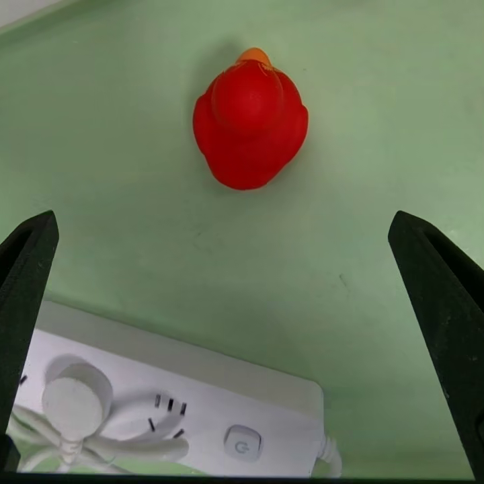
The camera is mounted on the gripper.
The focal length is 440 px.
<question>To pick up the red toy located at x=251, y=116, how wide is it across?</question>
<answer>About 4.5 centimeters, judging by the image.</answer>
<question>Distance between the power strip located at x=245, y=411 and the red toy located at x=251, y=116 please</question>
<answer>Close to 12.6 centimeters.</answer>
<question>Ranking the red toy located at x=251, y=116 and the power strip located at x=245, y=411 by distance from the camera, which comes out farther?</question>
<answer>My answer is the power strip.</answer>
